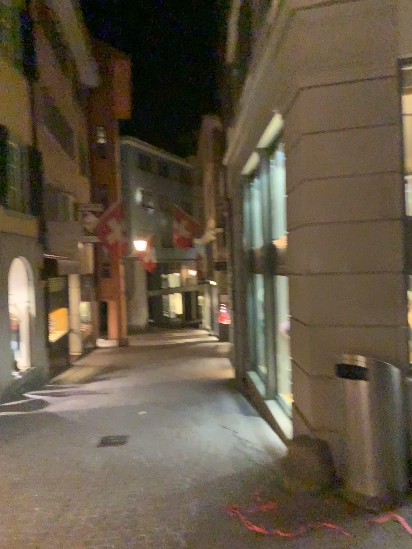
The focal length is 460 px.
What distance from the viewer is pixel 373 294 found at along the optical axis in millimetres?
4051

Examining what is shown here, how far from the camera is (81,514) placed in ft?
12.6

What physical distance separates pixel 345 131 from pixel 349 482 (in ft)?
9.83

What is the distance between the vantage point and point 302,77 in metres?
4.22

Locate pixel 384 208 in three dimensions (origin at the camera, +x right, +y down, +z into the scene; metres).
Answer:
(1.58, -0.53, 4.02)

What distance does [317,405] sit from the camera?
4.27 meters

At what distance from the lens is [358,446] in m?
3.58

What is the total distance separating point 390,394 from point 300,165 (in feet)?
7.03

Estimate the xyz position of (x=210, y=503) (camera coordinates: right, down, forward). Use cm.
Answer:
(4, 200, 387)

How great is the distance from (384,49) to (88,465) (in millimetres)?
5050

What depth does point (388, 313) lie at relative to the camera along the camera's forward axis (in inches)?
159

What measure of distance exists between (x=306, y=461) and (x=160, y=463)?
1722 millimetres

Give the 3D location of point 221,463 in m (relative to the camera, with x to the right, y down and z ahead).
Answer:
(0.17, 2.06, 4.81)

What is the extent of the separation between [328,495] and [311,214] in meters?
2.44

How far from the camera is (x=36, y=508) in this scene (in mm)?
3979

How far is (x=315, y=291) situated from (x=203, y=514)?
2136 millimetres

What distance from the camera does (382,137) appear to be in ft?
13.1

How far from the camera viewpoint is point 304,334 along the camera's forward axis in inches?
173
